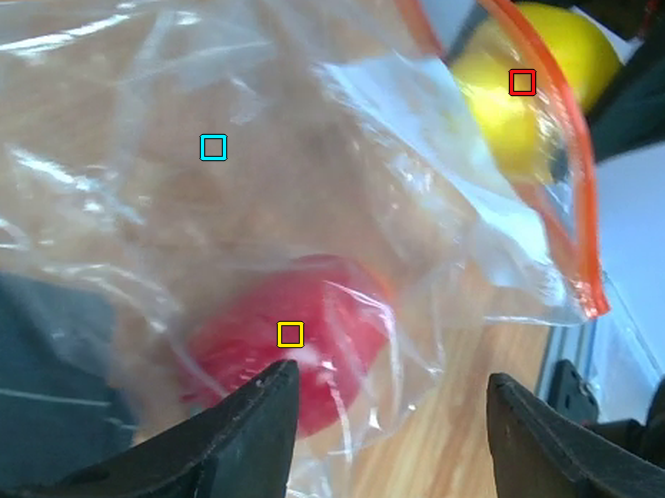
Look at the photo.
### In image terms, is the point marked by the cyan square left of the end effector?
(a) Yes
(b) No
(a) Yes

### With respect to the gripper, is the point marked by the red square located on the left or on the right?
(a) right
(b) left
(a) right

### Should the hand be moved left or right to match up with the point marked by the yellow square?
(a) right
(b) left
(b) left

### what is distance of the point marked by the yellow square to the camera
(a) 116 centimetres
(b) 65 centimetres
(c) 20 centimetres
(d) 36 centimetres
(c) 20 centimetres

